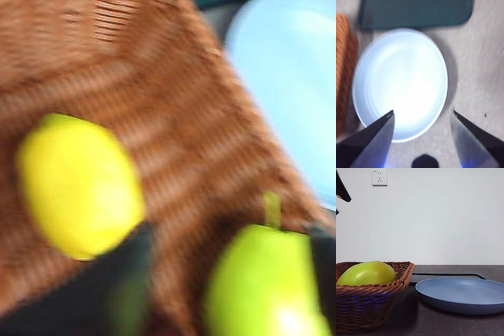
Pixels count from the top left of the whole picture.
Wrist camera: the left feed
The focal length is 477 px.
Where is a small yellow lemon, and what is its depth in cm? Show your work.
Pixel: (79, 185)
Edges: (31, 219), (123, 148)
Size in pixels = √((123 − 31)² + (219 − 148)²) = 116 px
Real size ≈ 5.8 cm
Depth = focal length × real size / size in pixels = 477 × 5.8 / 116 = 23.8 cm
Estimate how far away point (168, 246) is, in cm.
29.9
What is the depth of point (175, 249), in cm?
30.1
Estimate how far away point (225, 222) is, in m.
0.319
